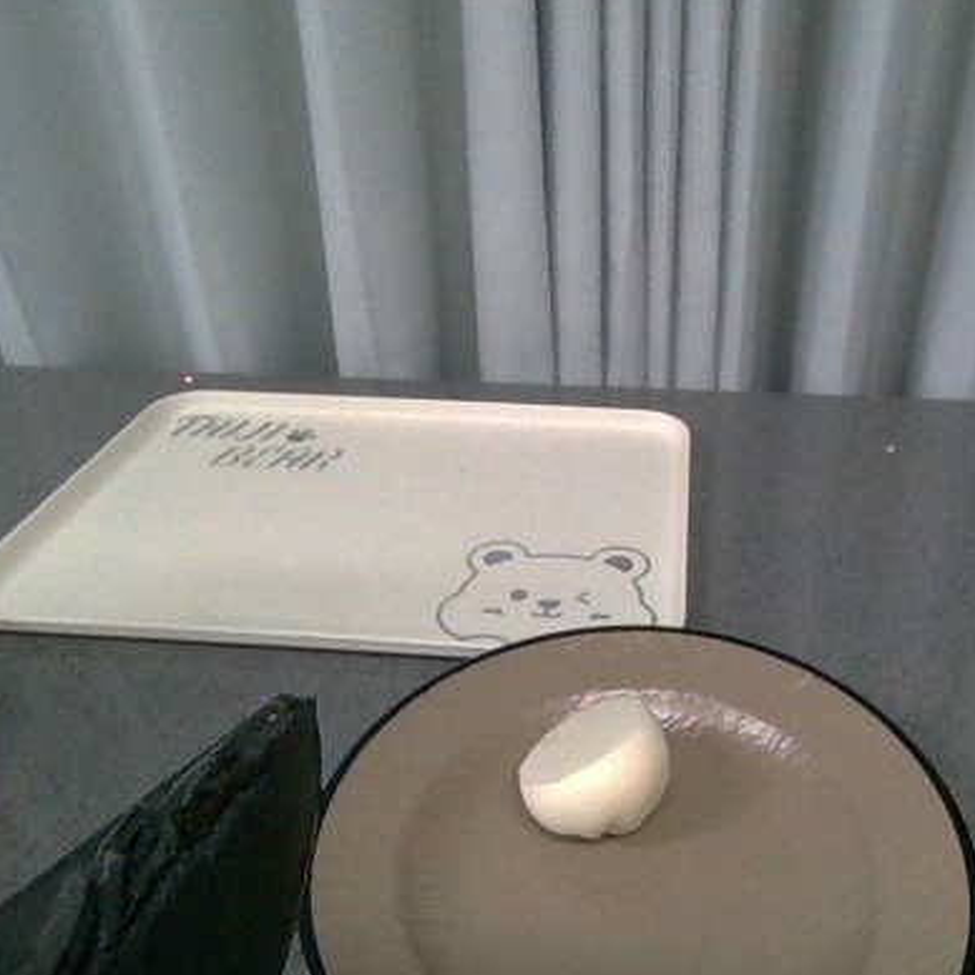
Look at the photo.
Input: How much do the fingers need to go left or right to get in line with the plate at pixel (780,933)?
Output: Roughly 1.8 inches to the right for the plate at pixel (780,933).
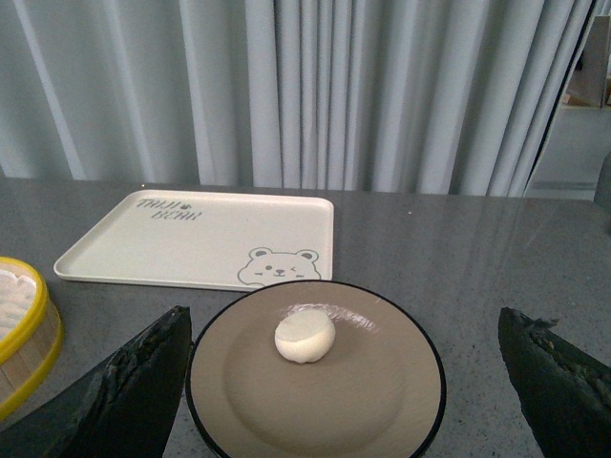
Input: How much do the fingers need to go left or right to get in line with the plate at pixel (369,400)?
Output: Roughly 1.9 inches to the right for the plate at pixel (369,400).
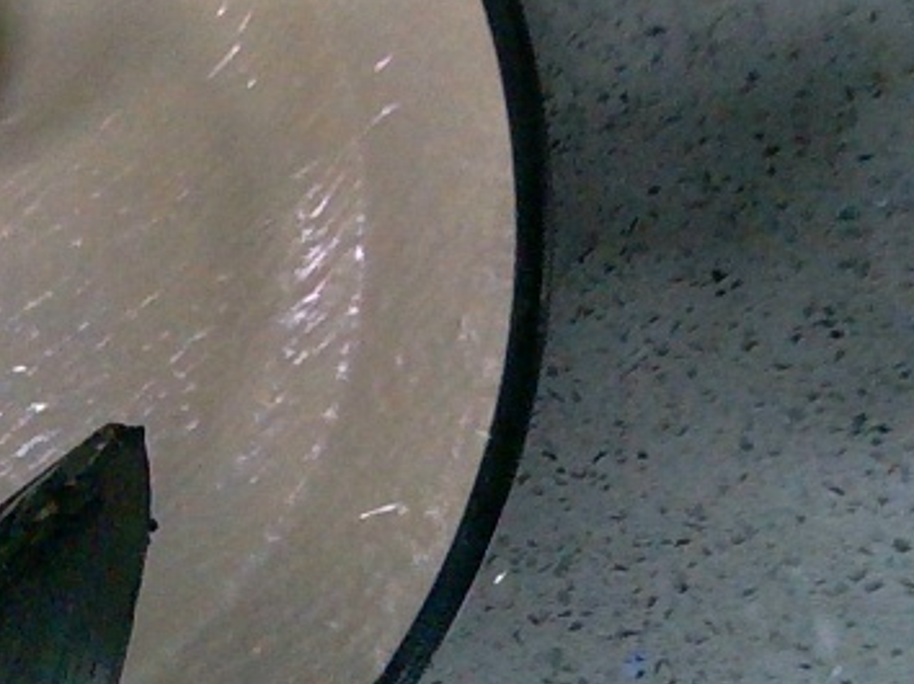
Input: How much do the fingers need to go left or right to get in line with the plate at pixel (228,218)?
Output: Roughly 1.8 inches to the left for the plate at pixel (228,218).
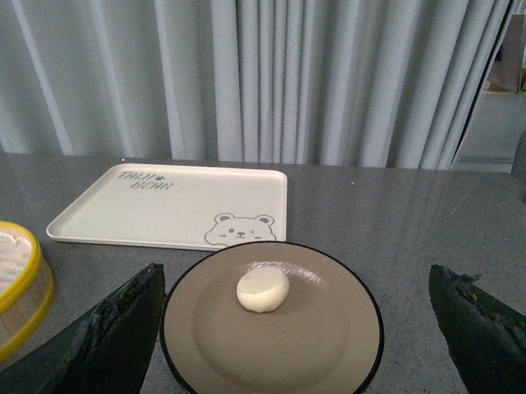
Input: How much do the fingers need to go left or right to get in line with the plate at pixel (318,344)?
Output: Roughly 1.9 inches to the right for the plate at pixel (318,344).
